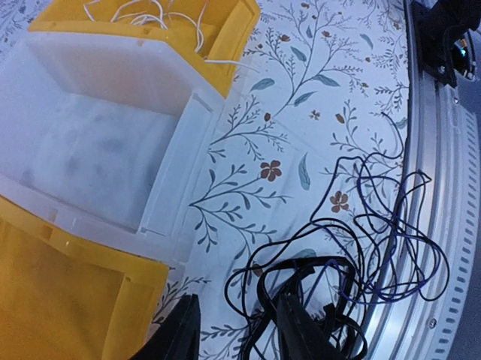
- Moving the translucent white plastic bin at x=109, y=118 the least distance sideways to touch a side border, which border, right or left, would it touch?
1) right
2) left
- 2
- If the centre marker had to be moved to sit on the translucent white plastic bin at x=109, y=118, should the marker go right or left?
1) right
2) left
- 2
